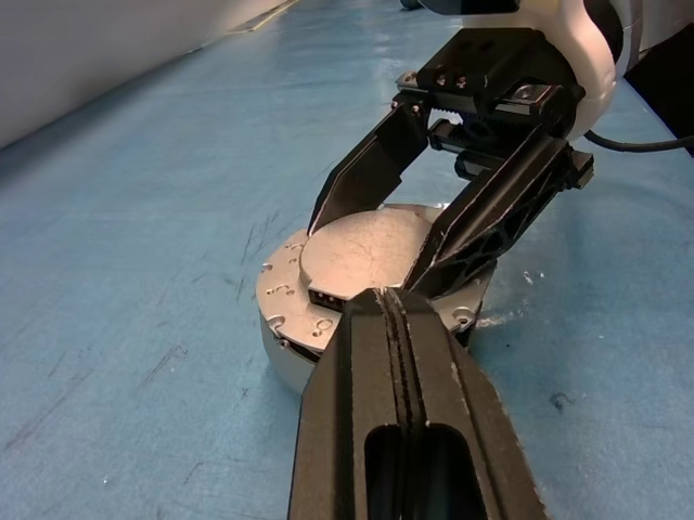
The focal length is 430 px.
**I need to know which of the closed motor housing seen at <369, 272> and the point at <180, 87> is farther from the camera.**
The point at <180, 87>.

**What's the camera's distance to the point at <92, 198>?**
35.0 centimetres.

**At what distance from the camera does the point at <16, 314> appear?**
25.6 centimetres.

**Depth-wise, how much farther is the point at <626, 196> than the point at <432, 79>?**
9.2 centimetres.

**Which is closer to where the photo was taken from, the point at <14, 380> or the point at <365, 82>?**
The point at <14, 380>.

